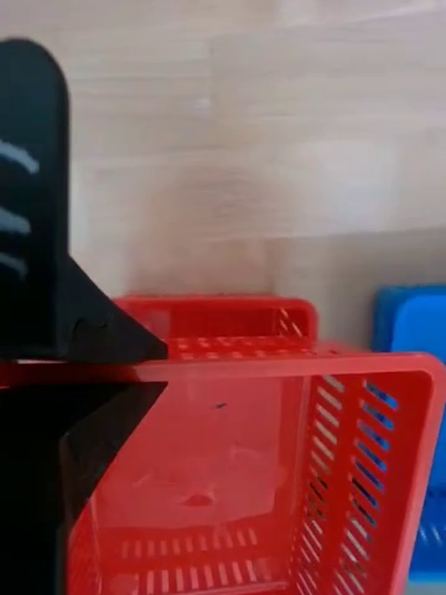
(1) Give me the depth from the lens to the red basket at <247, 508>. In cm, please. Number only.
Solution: 17.7
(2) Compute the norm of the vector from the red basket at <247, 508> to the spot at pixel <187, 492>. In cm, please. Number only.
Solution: 2.9
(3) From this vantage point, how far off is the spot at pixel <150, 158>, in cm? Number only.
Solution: 20.2
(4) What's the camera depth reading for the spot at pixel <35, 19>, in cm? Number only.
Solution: 18.7
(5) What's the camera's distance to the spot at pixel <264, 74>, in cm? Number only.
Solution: 19.0
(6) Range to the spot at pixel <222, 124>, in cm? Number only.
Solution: 19.6
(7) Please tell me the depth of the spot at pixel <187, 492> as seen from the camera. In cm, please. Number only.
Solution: 17.2
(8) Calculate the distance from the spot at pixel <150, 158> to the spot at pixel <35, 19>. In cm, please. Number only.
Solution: 7.6
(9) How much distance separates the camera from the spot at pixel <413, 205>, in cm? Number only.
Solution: 20.4
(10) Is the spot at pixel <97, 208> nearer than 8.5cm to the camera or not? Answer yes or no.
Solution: no
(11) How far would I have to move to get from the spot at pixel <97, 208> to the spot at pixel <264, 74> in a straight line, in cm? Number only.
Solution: 10.3
